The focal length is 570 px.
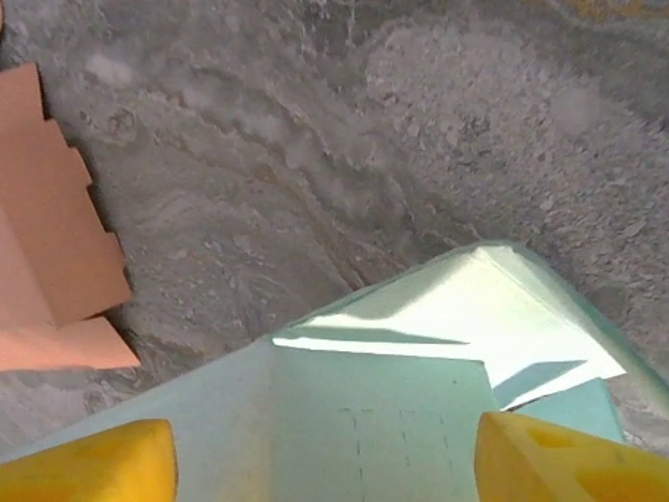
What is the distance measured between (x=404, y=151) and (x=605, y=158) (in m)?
0.059

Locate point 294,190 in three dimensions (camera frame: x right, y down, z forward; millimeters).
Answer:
(-15, -22, 213)

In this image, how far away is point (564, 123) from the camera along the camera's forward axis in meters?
0.153

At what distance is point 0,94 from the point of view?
0.960 feet

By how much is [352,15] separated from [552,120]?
0.070 metres

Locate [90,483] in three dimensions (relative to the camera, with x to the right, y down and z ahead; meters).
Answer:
(-0.030, 0.029, 0.070)

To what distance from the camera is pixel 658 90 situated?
13.8cm

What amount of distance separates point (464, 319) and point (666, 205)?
0.061 m

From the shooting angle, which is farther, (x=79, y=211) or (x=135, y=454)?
(x=79, y=211)

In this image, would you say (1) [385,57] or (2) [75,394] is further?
(2) [75,394]

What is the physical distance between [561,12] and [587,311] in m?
0.082

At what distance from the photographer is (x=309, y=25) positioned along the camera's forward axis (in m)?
0.187

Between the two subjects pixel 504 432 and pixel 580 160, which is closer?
pixel 504 432

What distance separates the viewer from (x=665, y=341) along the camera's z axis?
0.510 ft

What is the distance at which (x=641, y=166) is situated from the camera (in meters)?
0.146

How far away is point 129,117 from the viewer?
255 mm

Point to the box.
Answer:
(376, 441)

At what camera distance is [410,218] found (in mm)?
188
